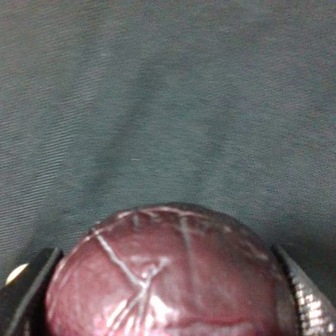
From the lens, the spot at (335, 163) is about 26.2 cm away.
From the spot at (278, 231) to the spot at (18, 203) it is 17.5 cm.
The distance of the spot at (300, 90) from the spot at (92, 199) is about 14.7 cm.
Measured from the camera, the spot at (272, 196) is 27.2 cm away.
